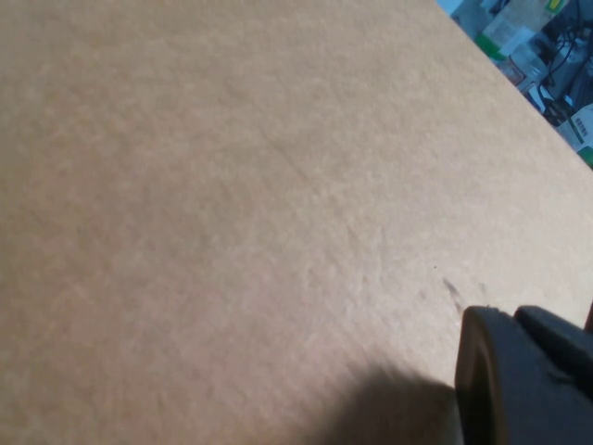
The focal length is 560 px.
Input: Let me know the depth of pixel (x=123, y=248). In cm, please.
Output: Maybe 10.3 centimeters.
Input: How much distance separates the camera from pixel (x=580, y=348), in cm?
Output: Somewhere near 9.4 centimeters.
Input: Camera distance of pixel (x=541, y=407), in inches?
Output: It's about 3.0 inches away.
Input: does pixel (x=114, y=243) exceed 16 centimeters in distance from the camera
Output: No
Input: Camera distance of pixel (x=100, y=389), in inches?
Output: That's 3.5 inches.
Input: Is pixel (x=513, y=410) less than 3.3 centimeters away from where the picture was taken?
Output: No
